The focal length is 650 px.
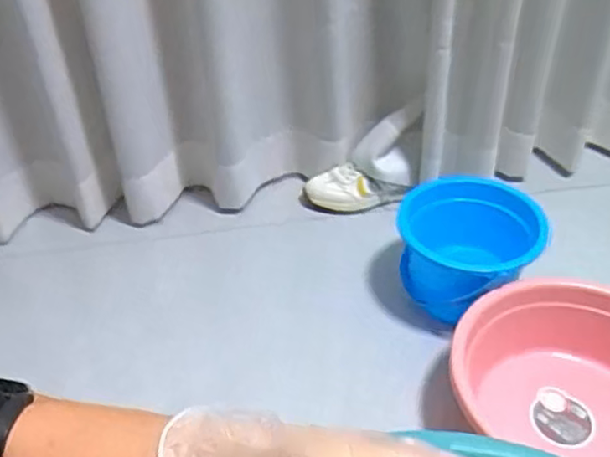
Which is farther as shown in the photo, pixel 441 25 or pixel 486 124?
pixel 486 124

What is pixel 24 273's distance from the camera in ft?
3.79

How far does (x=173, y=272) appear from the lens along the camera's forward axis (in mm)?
1167

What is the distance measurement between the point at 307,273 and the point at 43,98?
518mm

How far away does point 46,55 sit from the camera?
3.325 feet

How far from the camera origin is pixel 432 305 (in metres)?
0.95

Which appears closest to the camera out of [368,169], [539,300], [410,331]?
[539,300]

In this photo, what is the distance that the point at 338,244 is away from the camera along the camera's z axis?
1135 millimetres

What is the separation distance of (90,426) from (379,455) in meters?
0.12

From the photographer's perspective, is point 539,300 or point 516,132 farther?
point 516,132

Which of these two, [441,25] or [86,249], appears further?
[86,249]

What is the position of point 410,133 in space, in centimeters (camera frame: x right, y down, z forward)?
(18.5, -16.7, 114.2)

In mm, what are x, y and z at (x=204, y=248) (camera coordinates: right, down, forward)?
(-182, 36, 1175)

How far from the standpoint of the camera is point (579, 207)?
1.19 m

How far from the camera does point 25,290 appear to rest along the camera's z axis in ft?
3.79

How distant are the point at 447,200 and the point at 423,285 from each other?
0.476 feet

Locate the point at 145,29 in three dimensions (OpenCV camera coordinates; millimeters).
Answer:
(-256, -319, 1043)

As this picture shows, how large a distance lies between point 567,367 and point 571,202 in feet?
1.37

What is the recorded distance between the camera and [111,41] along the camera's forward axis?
1051 mm

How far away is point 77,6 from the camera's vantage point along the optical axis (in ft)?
3.32

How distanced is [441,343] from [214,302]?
1.348 feet

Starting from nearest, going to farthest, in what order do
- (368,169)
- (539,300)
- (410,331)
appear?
(539,300)
(410,331)
(368,169)

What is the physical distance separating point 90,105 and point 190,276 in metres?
0.34
